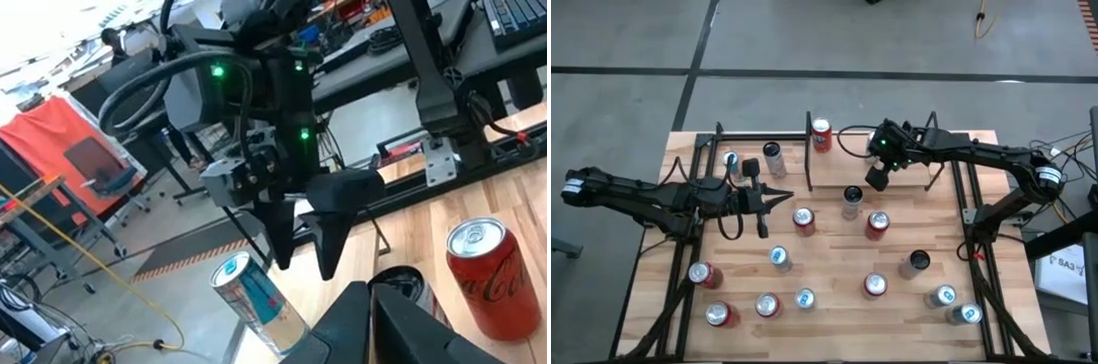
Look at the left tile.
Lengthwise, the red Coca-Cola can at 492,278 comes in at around 13.1 centimeters.
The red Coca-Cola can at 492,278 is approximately 6.0 centimeters in width.
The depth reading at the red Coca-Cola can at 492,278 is 36.1 centimeters.
